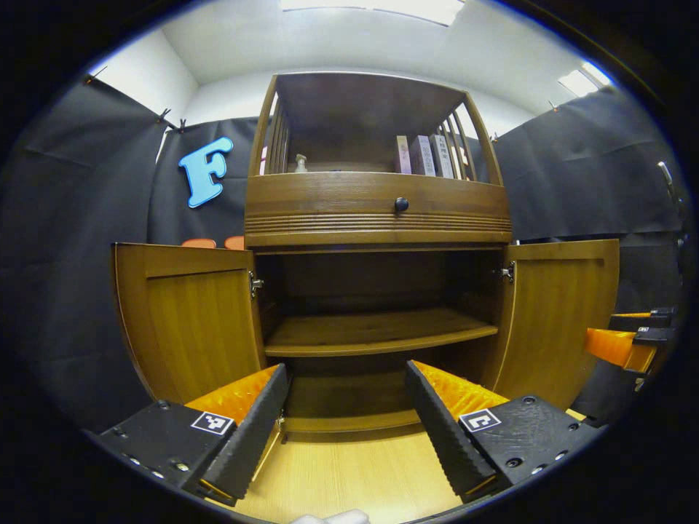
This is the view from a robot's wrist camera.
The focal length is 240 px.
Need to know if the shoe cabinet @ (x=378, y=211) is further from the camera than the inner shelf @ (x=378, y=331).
Nope

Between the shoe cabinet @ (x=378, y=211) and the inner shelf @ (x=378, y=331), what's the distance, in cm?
Close to 30.6 cm.

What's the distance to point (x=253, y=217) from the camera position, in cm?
The depth is 35.9 cm.

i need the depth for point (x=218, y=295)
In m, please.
I'd say 0.257 m.

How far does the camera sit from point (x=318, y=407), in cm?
Depth: 50.4 cm.

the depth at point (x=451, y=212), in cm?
39.6 cm from the camera.

